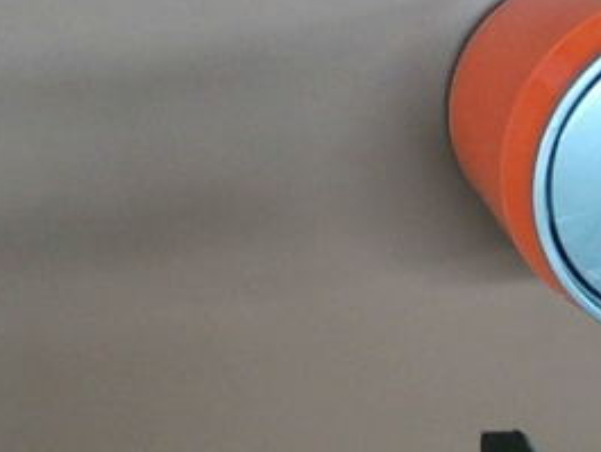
How far from the camera would you say the spot at (x=368, y=255) is? Measure in centimeters. 65.3 centimetres
Range to the spot at (x=456, y=10)? Measure in centimeters. 59.5 centimetres
what depth is the spot at (x=354, y=151) at
Measure in centimeters. 62.8 centimetres
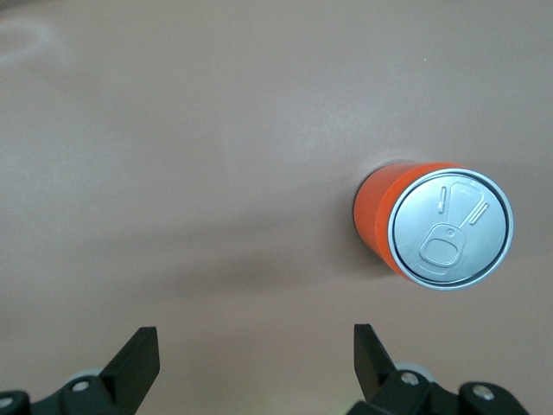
How far from the camera would you say the spot at (x=343, y=109) is? Measure in centimeters. 63.0 centimetres
Range to the spot at (x=261, y=49)? Measure in centimeters. 62.4 centimetres
what depth is the spot at (x=353, y=381) at
Measure in centimeters. 69.7 centimetres
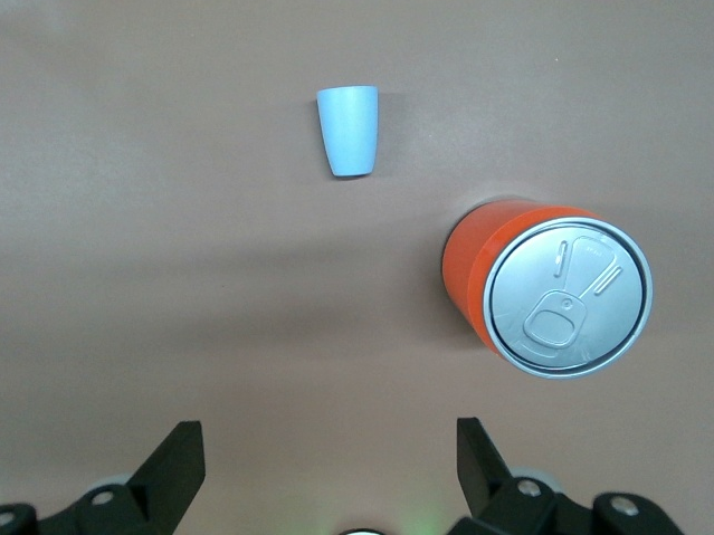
How far from the camera would you say the spot at (x=306, y=369) is? Measure in centimeters. 67.1 centimetres
Range to the spot at (x=659, y=70)? Measure in centimeters. 56.8 centimetres
what depth is the spot at (x=237, y=493) at
Measure in centimeters. 71.8 centimetres
